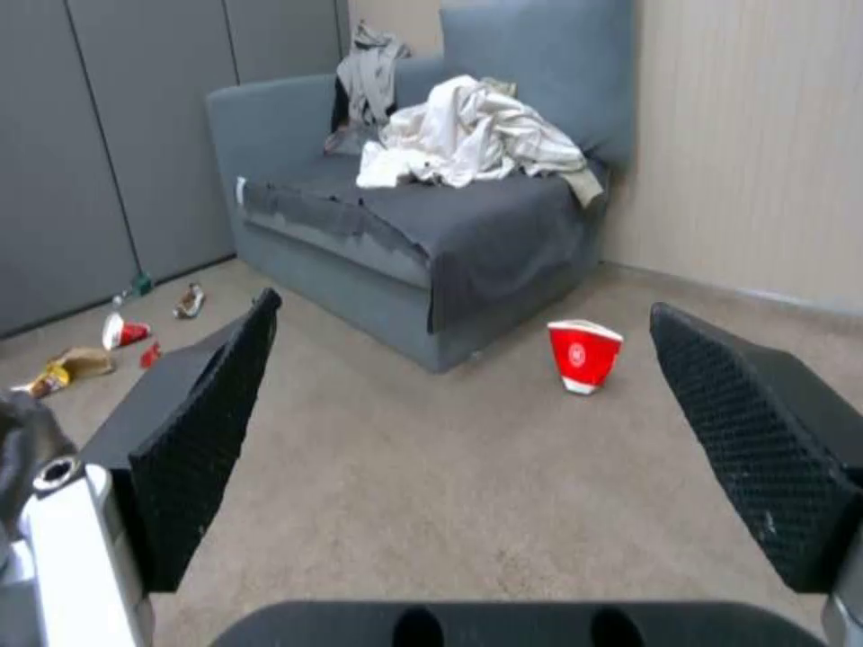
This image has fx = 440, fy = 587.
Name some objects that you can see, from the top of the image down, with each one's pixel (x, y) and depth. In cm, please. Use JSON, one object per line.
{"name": "blue cushion", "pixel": [571, 61], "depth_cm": 120.4}
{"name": "blue sofa", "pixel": [571, 61], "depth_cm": 120.4}
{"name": "white cloth", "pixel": [366, 75], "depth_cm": 178.7}
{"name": "white cloth", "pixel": [467, 130], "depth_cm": 123.4}
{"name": "gray clothing", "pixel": [351, 139], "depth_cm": 183.9}
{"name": "dark gray blanket", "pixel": [483, 243], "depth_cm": 96.8}
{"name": "crumpled snack wrapper", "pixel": [189, 306], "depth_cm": 154.3}
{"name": "red paper cup", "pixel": [118, 332], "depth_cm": 136.3}
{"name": "red paper cup", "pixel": [585, 352], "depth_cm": 90.7}

